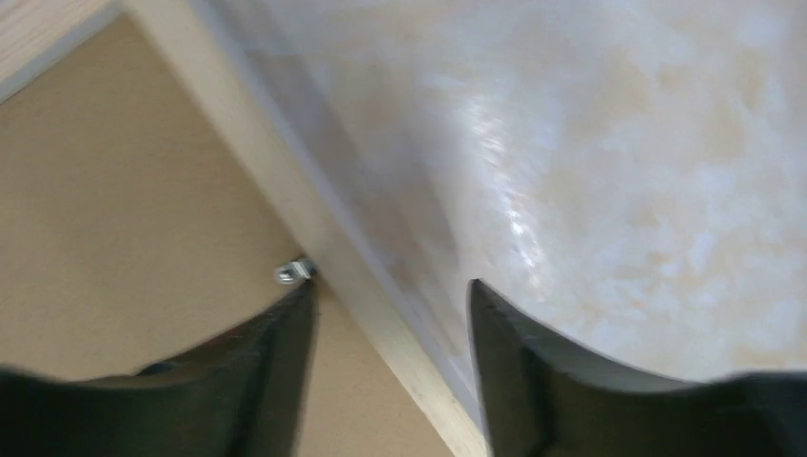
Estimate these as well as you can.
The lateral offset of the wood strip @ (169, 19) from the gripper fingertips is 7.0 centimetres left.
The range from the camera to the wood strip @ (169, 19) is 12.9 centimetres.
